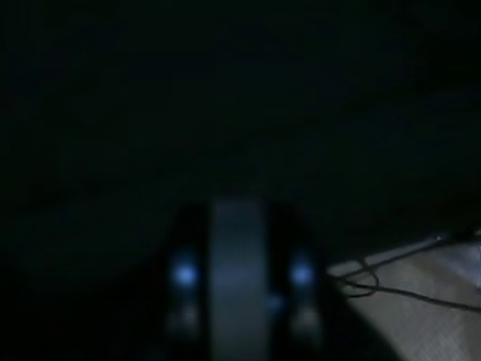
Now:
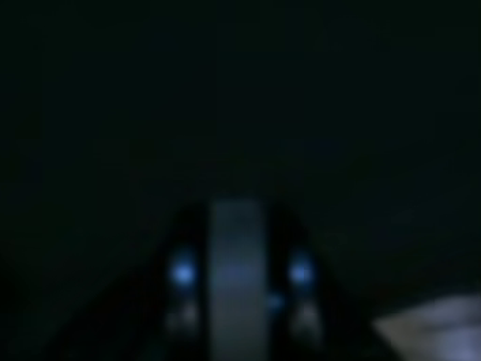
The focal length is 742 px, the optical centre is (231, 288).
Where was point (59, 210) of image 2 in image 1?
[170, 80]
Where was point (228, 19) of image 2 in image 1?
out of view
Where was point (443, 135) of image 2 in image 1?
out of view
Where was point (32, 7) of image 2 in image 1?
out of view
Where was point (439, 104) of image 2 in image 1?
out of view
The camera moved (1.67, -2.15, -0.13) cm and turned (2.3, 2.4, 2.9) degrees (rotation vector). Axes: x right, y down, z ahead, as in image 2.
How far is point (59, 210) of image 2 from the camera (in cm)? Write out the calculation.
In image 1: (170, 80)
Lens distortion: small
With the camera's turn undone = (170, 80) rotated by (-2.3, -2.4, -2.9) degrees = (130, 115)
Parallax in y = 115 - 210 = -95 px
Pixels from centre = 115 - 288 = -173 px
Depth = (focal length · move down - pixels from centre · move ahead) / parallax = (742 · (-2.15) - (-173) · (-0.13)) / (-95) = (-1595.3 - 22.49) / (-95) = -1617.79 / (-95) = 17.0 cm
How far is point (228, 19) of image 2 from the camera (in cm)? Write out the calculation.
In image 1: out of view, so can't triangulate
Depth ≈ 16.4 cm
